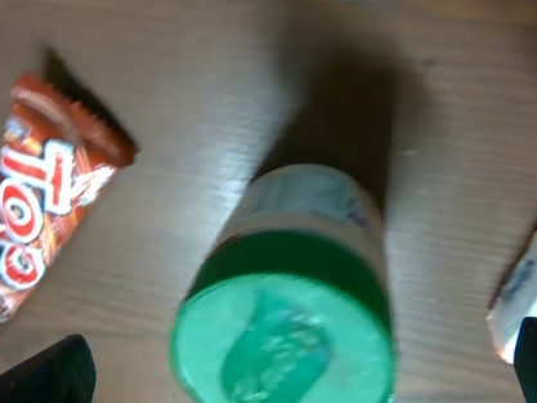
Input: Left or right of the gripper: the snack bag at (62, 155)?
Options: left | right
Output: left
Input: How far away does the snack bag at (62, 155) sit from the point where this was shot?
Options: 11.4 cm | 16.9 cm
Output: 16.9 cm
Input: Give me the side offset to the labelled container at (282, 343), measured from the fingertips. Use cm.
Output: left by 0.3 cm
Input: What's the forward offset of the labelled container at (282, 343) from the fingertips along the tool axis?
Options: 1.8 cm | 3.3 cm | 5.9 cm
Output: 1.8 cm
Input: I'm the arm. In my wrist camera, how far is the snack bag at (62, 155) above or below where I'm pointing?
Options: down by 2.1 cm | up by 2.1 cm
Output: up by 2.1 cm
